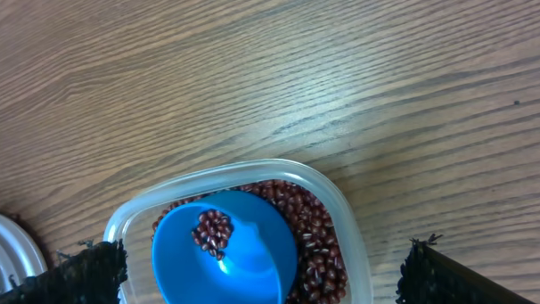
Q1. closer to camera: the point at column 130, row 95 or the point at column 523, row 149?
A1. point at column 523, row 149

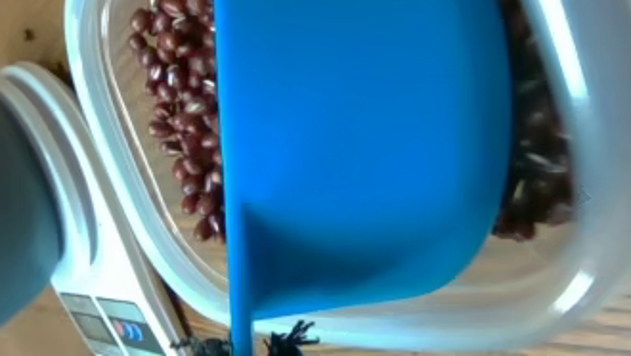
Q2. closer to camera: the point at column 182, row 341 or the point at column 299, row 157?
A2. point at column 299, row 157

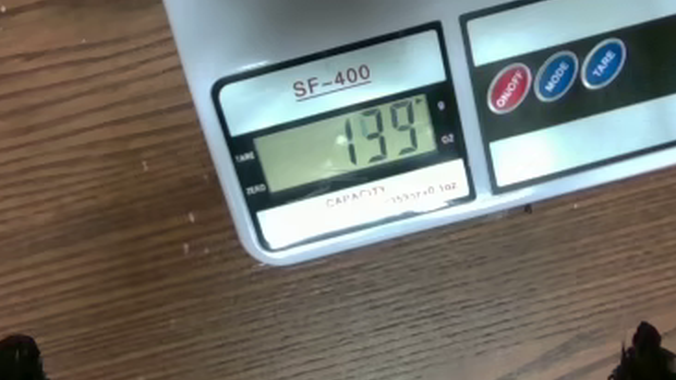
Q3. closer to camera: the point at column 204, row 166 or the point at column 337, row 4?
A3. point at column 337, row 4

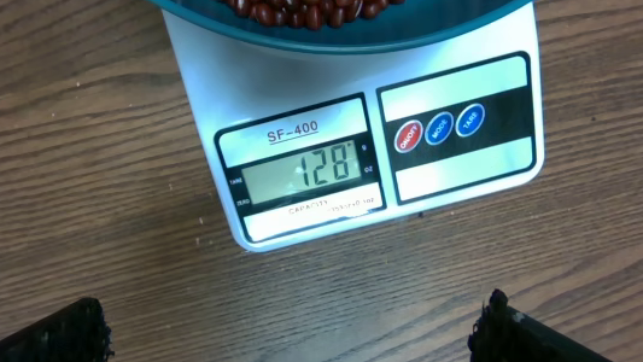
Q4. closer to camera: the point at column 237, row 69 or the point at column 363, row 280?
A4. point at column 237, row 69

